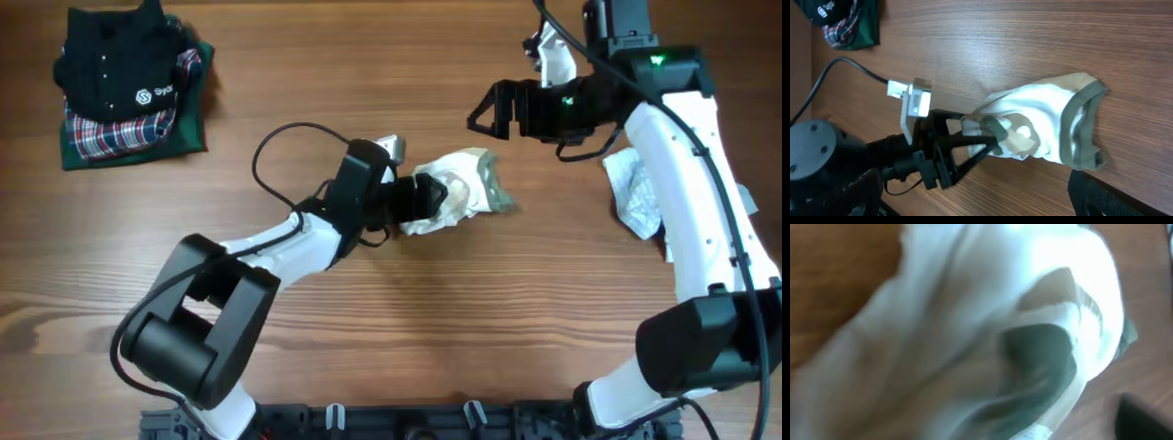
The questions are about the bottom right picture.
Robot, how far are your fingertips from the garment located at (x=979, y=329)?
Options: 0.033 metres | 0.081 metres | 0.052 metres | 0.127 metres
0.033 metres
